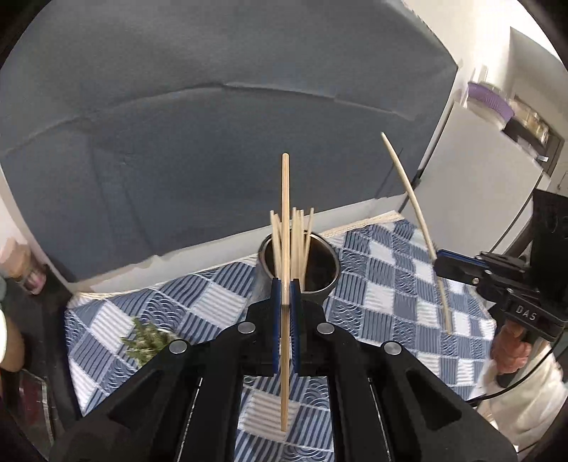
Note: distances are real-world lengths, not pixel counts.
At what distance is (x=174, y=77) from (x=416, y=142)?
74.1 cm

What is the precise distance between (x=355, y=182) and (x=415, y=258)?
0.954ft

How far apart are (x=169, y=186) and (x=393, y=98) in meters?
0.528

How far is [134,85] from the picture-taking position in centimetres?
17.5

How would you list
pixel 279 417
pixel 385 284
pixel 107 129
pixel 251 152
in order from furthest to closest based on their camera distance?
1. pixel 385 284
2. pixel 251 152
3. pixel 279 417
4. pixel 107 129

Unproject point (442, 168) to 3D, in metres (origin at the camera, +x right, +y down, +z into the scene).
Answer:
(0.670, -0.264, 0.712)

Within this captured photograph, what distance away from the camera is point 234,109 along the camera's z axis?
0.278 m

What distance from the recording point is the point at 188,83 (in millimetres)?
215

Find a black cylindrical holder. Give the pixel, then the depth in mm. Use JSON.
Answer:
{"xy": [320, 270], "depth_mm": 311}

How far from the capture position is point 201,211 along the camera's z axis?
382 mm

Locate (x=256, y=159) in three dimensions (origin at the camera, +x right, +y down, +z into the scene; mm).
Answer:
(-46, -125, 366)

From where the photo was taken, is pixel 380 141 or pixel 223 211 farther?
pixel 380 141

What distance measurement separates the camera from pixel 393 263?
0.521 m

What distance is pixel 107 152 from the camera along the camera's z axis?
0.696 ft

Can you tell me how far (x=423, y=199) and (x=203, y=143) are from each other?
92.3cm

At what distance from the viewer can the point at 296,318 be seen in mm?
86

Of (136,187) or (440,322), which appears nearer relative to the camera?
(136,187)

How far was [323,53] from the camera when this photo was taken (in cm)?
26.7

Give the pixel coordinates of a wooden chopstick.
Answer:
(285, 213)
